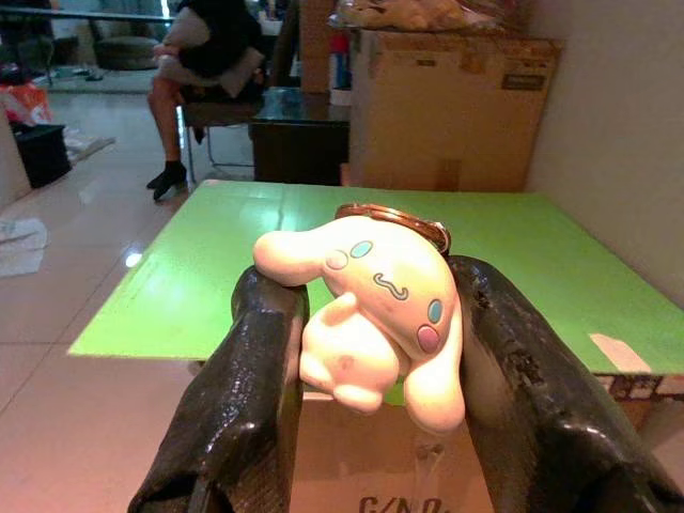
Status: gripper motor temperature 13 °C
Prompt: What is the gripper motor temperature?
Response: 13 °C

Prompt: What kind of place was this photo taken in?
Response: It was taken indoors, in a room with a shiny tiled floor and a person sitting in the background.

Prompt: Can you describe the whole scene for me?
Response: Two black gripper fingers hold a pale, long-eared character toy with a metal ring behind its head. Beyond it is a flat green surface, with a large cardboard box behind that. A person is seated on a chair farther back, on the left side of the room.

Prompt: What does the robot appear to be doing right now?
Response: It seems to be holding a small toy figure between its two black gripper fingers.

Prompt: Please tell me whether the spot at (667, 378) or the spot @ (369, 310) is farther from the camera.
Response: the spot at (667, 378)

